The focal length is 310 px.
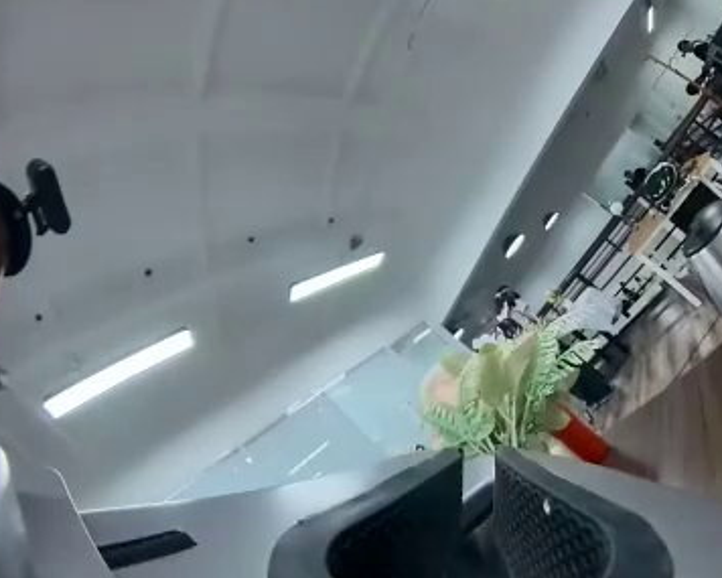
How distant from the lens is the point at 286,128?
267.9 cm

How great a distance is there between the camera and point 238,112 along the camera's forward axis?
7.609ft

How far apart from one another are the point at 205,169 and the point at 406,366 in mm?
2994

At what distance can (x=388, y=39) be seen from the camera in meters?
2.49

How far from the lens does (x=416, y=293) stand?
182.37 inches

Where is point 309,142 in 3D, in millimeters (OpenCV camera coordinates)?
(-544, -1373, 2919)

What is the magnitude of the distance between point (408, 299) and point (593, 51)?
395.3cm

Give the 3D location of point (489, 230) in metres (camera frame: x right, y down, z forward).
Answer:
(1.529, -0.743, 3.487)

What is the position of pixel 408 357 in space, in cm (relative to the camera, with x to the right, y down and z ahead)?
(59.2, 90.0, 394.2)

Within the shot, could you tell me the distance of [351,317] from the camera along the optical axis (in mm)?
4250

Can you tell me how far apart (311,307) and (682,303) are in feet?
13.17

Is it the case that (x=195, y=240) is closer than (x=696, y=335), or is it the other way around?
(x=696, y=335)

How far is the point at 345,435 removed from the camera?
312.6cm

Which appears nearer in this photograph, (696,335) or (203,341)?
(696,335)

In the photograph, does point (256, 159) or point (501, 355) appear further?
point (256, 159)

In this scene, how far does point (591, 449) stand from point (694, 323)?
197.6cm

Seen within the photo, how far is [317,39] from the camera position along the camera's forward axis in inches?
87.18

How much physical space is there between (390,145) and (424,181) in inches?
25.93

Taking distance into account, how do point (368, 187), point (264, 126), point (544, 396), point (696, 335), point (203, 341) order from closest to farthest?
point (544, 396) < point (696, 335) < point (264, 126) < point (203, 341) < point (368, 187)

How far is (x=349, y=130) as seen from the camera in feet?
10.06

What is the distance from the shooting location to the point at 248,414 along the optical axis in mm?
3143

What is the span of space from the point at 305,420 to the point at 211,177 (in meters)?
2.42

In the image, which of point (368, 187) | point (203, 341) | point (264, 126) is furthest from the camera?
point (368, 187)
